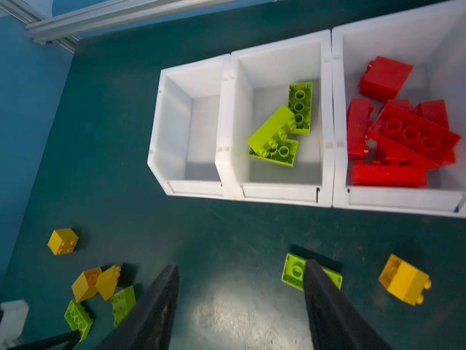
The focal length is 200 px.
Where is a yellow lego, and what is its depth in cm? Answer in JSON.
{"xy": [404, 280], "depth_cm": 19.1}
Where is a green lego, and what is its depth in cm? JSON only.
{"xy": [78, 318], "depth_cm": 36.7}
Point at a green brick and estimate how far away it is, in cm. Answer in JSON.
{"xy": [299, 90], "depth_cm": 26.5}
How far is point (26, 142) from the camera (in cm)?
52.2
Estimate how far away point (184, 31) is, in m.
0.415
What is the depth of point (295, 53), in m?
0.233
